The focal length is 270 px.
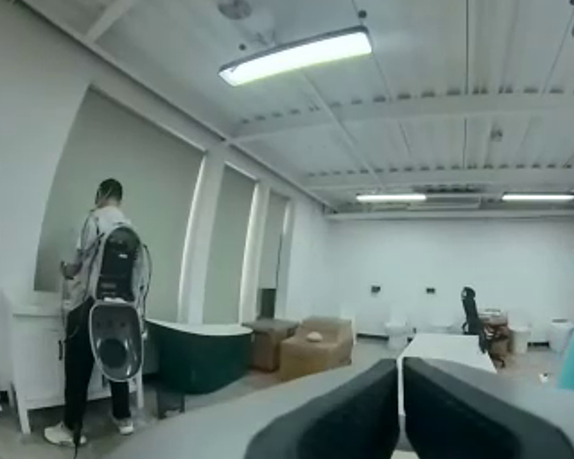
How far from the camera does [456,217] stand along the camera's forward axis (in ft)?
13.398

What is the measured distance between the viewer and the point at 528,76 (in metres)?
1.382

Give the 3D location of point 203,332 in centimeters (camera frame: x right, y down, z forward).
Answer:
(-82.8, 96.4, 265.0)

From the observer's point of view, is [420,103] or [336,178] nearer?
[420,103]

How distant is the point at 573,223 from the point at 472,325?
2.870m

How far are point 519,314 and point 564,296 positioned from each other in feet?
2.934

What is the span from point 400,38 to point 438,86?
0.638m

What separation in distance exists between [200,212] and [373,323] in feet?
11.545

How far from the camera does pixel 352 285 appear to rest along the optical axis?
16.431 feet

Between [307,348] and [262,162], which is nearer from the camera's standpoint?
[307,348]

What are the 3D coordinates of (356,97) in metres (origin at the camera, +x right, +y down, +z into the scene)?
(0.592, -1.275, 2.391)

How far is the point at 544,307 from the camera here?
307.0cm

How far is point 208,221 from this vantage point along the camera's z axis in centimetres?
337.7

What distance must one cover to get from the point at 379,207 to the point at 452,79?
3.190 meters

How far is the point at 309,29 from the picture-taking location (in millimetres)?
1724

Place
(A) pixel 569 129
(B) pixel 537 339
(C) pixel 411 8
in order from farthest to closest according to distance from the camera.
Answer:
(B) pixel 537 339
(A) pixel 569 129
(C) pixel 411 8

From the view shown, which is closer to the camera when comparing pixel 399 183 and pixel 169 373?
pixel 169 373

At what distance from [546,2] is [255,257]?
412.9 centimetres

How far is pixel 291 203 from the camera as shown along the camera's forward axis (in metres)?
4.736

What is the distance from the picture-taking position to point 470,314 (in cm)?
283.0

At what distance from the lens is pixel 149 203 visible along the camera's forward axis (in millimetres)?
2885

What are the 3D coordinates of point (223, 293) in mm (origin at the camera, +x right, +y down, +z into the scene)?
(-833, 805, 3633)

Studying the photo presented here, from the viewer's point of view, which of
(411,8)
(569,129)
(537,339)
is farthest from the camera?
(537,339)
